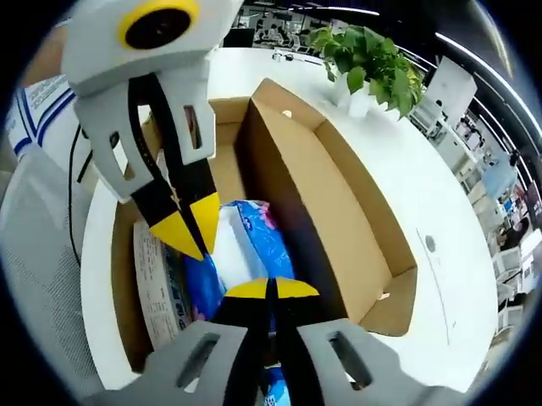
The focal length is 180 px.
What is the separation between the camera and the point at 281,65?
0.716 metres

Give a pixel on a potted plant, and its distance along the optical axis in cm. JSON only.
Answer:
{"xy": [368, 63], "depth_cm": 30.2}

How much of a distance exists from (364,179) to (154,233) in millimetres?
262

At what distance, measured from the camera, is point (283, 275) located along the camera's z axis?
0.137m

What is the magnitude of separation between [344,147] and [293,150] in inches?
5.06

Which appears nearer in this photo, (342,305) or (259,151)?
(342,305)

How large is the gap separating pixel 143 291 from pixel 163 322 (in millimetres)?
29

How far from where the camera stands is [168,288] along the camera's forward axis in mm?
109

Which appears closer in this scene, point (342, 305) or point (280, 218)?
point (342, 305)

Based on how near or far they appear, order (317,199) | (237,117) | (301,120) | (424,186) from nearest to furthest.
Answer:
(317,199) → (237,117) → (301,120) → (424,186)

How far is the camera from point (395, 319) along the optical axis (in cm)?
8.2

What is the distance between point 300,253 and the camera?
0.144 metres

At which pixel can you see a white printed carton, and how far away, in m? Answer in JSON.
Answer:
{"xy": [157, 288], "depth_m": 0.102}

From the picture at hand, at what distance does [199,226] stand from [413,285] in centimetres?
20.3

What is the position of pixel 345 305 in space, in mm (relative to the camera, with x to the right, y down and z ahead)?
(49, 70, 96)

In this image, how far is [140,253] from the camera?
113mm

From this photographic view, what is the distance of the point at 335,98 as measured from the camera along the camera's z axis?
47.9 centimetres

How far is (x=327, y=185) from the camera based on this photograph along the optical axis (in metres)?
0.196

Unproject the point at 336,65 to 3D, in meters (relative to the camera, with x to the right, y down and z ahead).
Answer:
(0.181, -0.376, 0.369)
